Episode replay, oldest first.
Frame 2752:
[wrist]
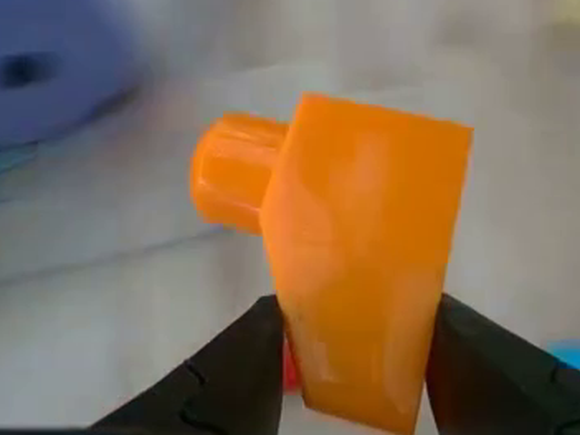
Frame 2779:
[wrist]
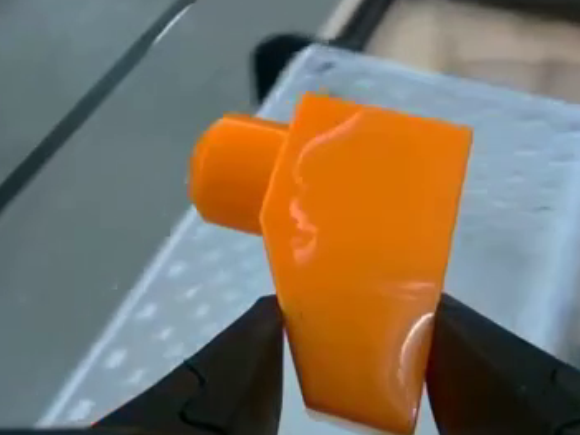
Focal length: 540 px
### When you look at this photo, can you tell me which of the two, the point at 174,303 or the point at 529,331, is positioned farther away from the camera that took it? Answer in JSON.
{"answer": "point at 174,303"}

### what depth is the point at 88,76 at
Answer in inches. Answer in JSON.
{"answer_in": 72.2}

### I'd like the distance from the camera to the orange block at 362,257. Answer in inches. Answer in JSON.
{"answer_in": 3.9}

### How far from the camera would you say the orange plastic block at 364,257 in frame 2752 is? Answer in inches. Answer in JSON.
{"answer_in": 3.7}

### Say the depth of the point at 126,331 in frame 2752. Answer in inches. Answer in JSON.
{"answer_in": 8.1}

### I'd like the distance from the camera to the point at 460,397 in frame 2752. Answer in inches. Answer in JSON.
{"answer_in": 3.2}

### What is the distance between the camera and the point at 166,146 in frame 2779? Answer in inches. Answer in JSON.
{"answer_in": 63.4}

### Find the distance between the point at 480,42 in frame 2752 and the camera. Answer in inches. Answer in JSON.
{"answer_in": 8.4}

